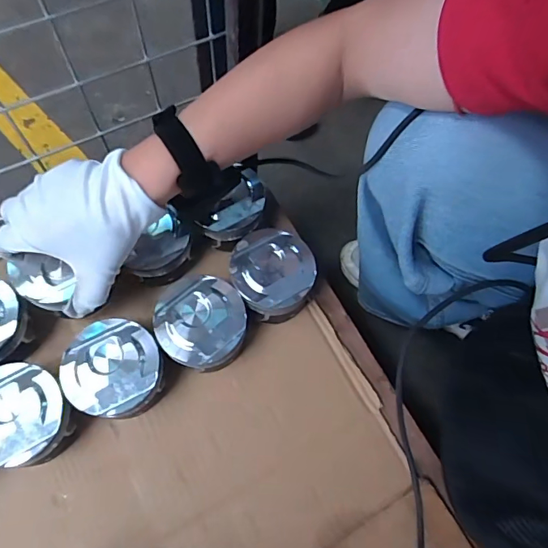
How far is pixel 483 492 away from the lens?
305 mm

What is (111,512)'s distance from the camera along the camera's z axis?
0.404 metres

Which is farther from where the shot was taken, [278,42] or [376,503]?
[376,503]

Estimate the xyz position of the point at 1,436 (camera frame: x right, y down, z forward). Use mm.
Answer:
(-224, 134, 371)

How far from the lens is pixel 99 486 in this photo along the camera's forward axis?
0.410 metres

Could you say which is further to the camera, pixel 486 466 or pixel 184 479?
pixel 184 479

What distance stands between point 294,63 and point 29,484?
431 millimetres

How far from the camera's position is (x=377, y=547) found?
0.396m

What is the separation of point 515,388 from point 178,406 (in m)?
0.296

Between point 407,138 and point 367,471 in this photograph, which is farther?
point 367,471

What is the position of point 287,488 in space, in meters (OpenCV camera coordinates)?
(0.013, 0.201, 0.422)

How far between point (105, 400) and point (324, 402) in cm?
20.8

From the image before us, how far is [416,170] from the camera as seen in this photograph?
30.4 centimetres

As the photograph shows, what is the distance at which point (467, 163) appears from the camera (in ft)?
0.969

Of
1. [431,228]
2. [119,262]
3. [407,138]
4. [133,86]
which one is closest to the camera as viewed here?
[407,138]

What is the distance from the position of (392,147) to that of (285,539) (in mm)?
344

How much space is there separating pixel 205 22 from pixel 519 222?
299mm

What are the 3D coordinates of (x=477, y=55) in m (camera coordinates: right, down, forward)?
(0.111, -0.120, 0.246)

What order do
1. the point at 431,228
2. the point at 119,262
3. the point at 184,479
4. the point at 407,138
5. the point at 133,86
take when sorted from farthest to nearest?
the point at 133,86, the point at 184,479, the point at 119,262, the point at 431,228, the point at 407,138

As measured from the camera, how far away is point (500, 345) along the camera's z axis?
1.192 feet

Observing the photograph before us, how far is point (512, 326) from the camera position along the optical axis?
350 millimetres

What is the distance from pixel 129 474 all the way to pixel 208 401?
0.311 feet

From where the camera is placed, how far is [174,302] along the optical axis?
422 millimetres
